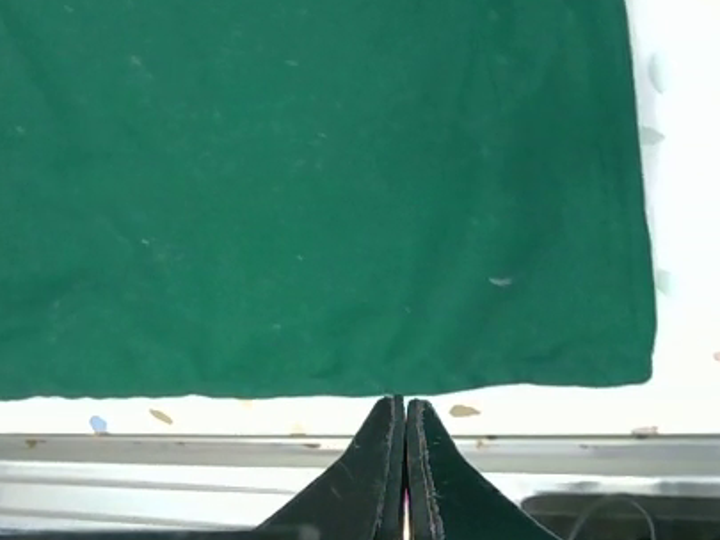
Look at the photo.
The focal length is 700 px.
### how far away is point (619, 452) from the camera in this shot
Reply in plain English.
The depth of point (619, 452) is 24.9 centimeters.

### Give me the depth of point (175, 127). Reply in plain English.
Judging by eye, point (175, 127) is 23.5 centimeters from the camera.

### depth from camera for point (367, 295)
Reply in plain English.
Point (367, 295) has a depth from the camera of 24.2 centimeters.

### I need to know which of point (475, 212) and point (532, 400) is farther from the camera. Reply in plain English.
Comparing point (532, 400) and point (475, 212), the more distant object is point (532, 400).

### Check which of point (264, 187) and point (281, 416) is farther from the camera. Reply in plain English.
In terms of distance to the camera, between point (264, 187) and point (281, 416) the larger belongs to point (281, 416).

### dist point (532, 400) to point (367, 295)? Reply in plain English.
The 3D distance between point (532, 400) and point (367, 295) comes to 7.2 centimeters.

### Roughly how far is point (475, 212) from point (281, 416) in the actual scene? Reply in plain English.
The estimated distance from point (281, 416) to point (475, 212) is 13.7 centimeters.

